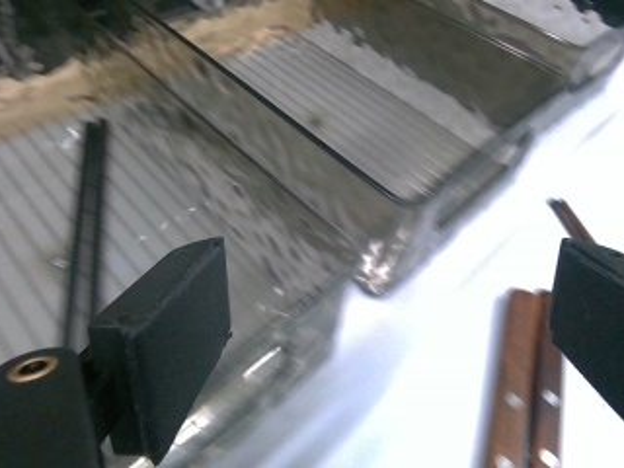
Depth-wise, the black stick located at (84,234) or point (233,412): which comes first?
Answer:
point (233,412)
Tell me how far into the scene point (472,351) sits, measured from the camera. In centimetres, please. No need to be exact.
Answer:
~21 cm
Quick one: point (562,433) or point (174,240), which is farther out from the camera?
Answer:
point (174,240)
